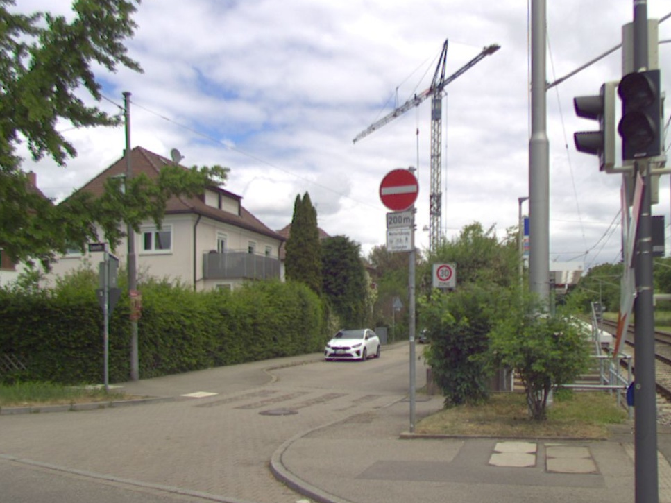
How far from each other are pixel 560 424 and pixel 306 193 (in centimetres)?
2967

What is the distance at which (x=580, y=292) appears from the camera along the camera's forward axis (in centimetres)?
996

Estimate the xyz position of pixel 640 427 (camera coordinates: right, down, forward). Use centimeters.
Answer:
(413, 230, 907)

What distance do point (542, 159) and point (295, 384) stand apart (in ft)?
37.1

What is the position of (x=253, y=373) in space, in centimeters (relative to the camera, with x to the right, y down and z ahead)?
(-274, 399, 2313)

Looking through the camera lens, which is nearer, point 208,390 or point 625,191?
point 625,191

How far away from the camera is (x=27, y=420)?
13.0m

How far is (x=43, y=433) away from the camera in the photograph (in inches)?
441

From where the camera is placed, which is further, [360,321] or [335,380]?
[360,321]

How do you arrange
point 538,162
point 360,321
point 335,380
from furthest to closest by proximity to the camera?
point 360,321 → point 335,380 → point 538,162

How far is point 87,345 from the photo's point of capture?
19.3m

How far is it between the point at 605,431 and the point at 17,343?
15.4 metres

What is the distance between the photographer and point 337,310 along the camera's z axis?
40146 millimetres

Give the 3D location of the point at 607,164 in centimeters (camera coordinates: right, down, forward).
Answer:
(201, -62, 512)

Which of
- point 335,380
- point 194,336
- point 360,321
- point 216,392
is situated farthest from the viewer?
point 360,321

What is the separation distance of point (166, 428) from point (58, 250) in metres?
7.48

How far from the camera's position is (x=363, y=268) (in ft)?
140

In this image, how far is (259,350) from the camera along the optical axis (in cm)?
2883

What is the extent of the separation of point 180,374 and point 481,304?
580 inches

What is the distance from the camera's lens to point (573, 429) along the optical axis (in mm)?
8907

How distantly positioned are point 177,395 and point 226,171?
18.8 ft

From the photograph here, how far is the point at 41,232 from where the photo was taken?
16.0 m

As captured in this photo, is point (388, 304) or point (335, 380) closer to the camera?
point (335, 380)
